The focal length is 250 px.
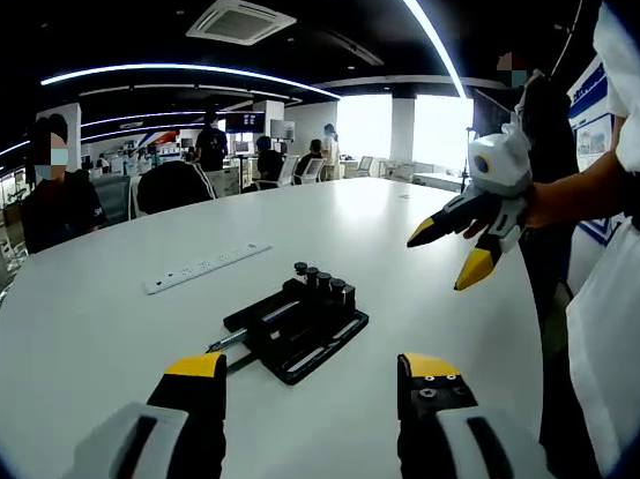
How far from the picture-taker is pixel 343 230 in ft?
2.215

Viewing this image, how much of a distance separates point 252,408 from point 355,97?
6212 mm

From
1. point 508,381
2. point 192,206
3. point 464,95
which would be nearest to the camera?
point 508,381

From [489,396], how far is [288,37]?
11.194ft

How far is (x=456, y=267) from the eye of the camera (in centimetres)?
47.9

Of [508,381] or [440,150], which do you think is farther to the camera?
[440,150]

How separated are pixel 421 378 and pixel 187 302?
0.359 m

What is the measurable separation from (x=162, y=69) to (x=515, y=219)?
17.439ft

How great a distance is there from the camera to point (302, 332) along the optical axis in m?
0.263

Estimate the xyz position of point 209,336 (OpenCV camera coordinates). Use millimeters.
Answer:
(-143, 125, 273)

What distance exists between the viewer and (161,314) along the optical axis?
29.7 centimetres

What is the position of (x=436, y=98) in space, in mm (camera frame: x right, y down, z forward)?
(2398, -2942, 4004)

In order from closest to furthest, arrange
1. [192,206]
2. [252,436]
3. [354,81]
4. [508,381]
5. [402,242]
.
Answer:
[252,436]
[508,381]
[402,242]
[192,206]
[354,81]

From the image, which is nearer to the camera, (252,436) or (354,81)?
(252,436)

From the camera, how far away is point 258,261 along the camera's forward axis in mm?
479

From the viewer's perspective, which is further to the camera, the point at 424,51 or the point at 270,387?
the point at 424,51

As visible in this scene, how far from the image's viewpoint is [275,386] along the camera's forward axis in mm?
214

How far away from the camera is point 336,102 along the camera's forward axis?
5.445 metres

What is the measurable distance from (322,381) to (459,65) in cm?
463.3

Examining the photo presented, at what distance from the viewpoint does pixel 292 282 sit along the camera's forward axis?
33.1 cm

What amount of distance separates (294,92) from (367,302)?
6560mm

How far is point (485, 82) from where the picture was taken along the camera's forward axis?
286.6 centimetres

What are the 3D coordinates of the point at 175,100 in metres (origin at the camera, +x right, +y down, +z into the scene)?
(-3.836, -3.703, 4.821)
